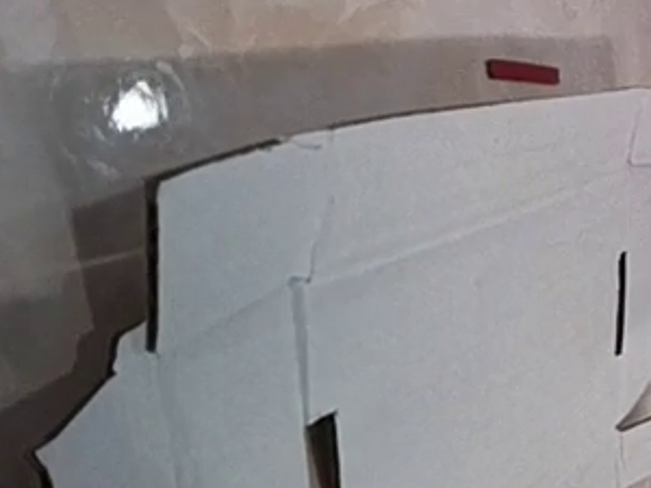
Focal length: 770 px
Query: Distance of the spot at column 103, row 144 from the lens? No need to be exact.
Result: About 10 centimetres.
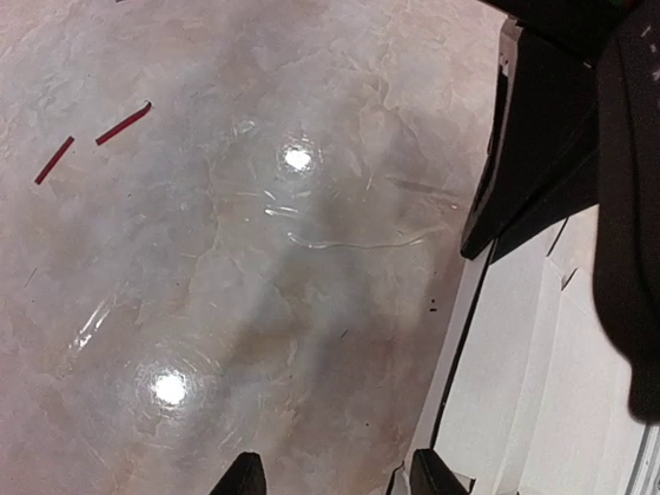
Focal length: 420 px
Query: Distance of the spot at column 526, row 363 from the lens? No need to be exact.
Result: About 21 centimetres.
